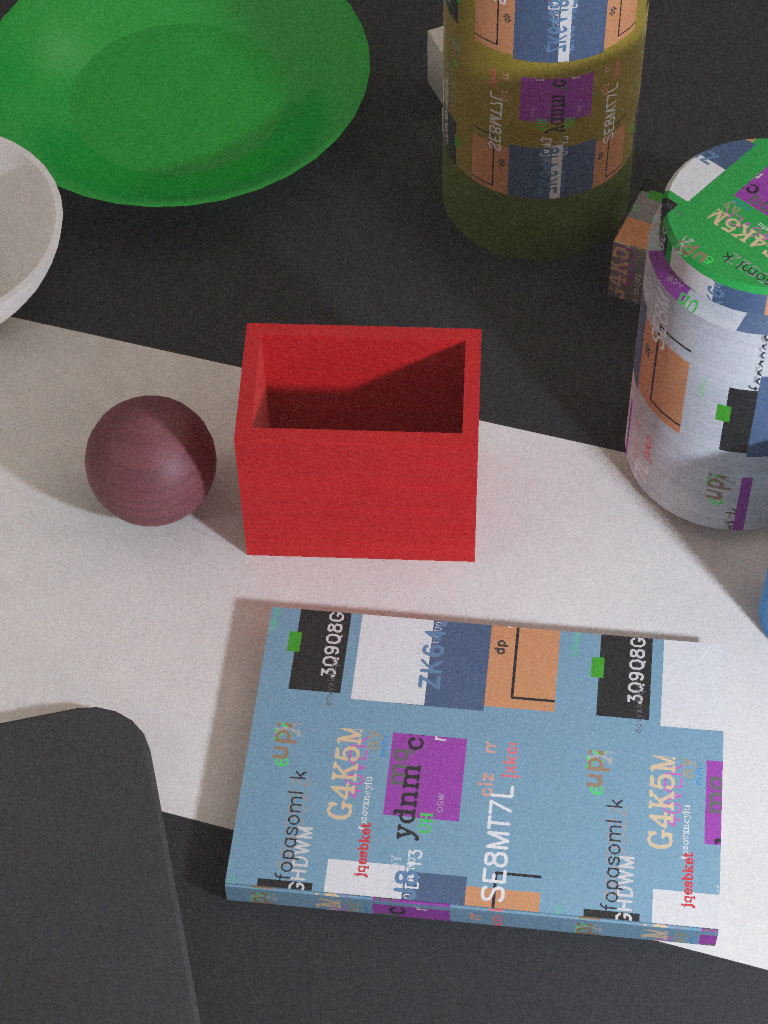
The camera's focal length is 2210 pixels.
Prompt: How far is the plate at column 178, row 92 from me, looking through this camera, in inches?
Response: 42.7

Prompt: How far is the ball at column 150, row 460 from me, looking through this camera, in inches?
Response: 35.1

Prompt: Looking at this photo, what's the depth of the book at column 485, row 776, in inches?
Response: 33.3

